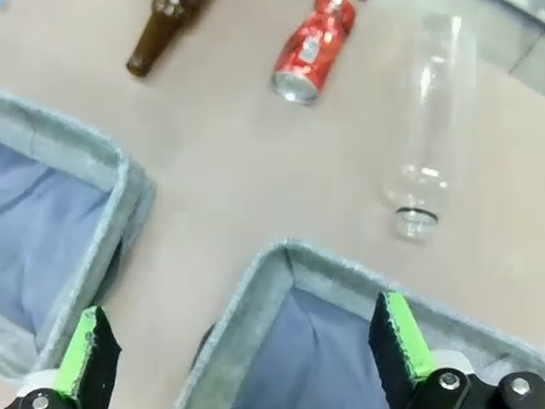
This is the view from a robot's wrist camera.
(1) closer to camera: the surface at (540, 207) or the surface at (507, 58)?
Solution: the surface at (540, 207)
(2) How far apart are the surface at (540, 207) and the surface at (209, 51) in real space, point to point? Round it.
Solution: 0.42m
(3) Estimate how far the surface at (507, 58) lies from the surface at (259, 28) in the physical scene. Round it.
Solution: 1.57m
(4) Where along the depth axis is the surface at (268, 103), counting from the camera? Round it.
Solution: 0.49m
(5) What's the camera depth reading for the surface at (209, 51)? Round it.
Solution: 0.50m
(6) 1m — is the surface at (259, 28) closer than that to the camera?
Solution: yes
